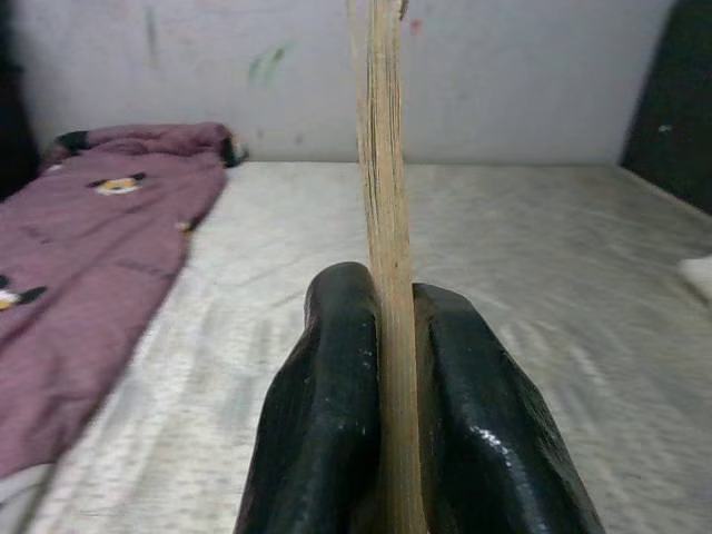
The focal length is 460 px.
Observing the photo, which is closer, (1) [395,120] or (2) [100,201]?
(1) [395,120]

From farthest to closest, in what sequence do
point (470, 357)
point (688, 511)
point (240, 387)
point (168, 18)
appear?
point (168, 18) → point (240, 387) → point (688, 511) → point (470, 357)

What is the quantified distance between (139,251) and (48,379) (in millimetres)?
334

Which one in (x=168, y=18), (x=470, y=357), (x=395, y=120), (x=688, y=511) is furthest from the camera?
(x=168, y=18)

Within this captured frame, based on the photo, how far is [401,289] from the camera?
0.086 metres

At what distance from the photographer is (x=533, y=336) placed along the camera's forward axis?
703 mm

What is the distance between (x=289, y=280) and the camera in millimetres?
821

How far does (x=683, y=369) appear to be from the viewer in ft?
2.134

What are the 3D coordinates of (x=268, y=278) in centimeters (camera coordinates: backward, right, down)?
(-82.6, -16.4, 2.5)

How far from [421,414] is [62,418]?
22.86 inches

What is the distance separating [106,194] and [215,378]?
0.691m

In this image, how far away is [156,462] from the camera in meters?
0.497

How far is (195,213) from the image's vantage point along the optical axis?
3.323ft

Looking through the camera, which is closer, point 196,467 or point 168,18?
point 196,467

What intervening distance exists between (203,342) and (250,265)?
0.226 m

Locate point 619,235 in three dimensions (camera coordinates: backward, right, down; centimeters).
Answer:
(-102.5, 59.5, -6.7)

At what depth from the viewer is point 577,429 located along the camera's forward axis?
0.549 m

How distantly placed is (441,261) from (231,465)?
0.550m

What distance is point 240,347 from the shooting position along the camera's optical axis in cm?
66.3

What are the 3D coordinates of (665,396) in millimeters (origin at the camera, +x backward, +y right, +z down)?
(-603, 413, 177)

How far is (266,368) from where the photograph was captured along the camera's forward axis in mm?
627

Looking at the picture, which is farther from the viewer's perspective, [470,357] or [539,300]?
[539,300]

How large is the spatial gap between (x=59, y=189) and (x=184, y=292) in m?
0.564
